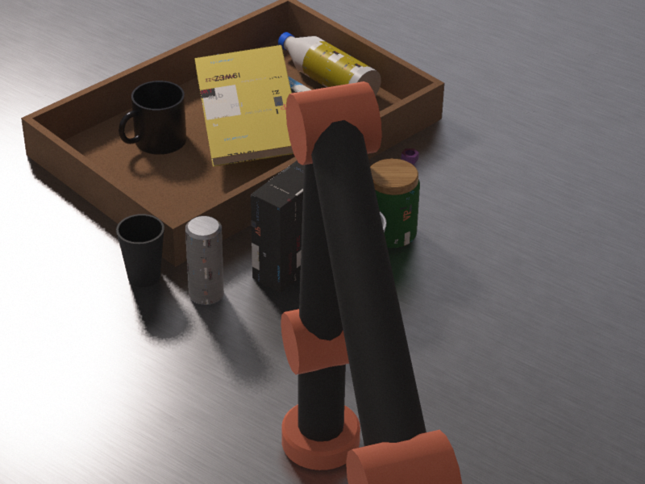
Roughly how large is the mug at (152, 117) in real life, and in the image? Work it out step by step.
Physical size ≈ 12.4 cm
Endpoints: (152, 81), (152, 153)
Apparent size = 153 - 81 = 72 px
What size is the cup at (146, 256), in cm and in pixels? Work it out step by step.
Physical size ≈ 10.8 cm
Endpoints: (136, 215), (153, 284)
Apparent size = sqrt((153 - 136)^2 + (284 - 215)^2) = 71 px
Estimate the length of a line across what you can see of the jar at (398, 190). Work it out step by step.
Physical size ≈ 13.3 cm
Endpoints: (392, 159), (409, 242)
Apparent size = sqrt((409 - 392)^2 + (242 - 159)^2) = 85 px
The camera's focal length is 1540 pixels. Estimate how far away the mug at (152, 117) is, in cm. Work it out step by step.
Distance = focal length * physical size / apparent size = 1540 * 12.4 / 72 = 265.2 cm
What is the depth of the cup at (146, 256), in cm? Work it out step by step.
Distance = focal length * physical size / apparent size = 1540 * 10.8 / 71 = 234.3 cm
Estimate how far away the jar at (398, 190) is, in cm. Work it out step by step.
Distance = focal length * physical size / apparent size = 1540 * 13.3 / 85 = 241.0 cm
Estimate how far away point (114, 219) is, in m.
2.46
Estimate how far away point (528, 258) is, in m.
2.40
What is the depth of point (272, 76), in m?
2.60
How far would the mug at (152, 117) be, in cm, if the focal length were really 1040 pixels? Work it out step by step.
Distance = focal length * physical size / apparent size = 1040 * 12.4 / 72 = 179.1 cm
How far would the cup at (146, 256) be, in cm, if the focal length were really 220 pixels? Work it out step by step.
Distance = focal length * physical size / apparent size = 220 * 10.8 / 71 = 33.5 cm
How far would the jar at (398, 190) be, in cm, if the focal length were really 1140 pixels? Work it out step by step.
Distance = focal length * physical size / apparent size = 1140 * 13.3 / 85 = 178.4 cm
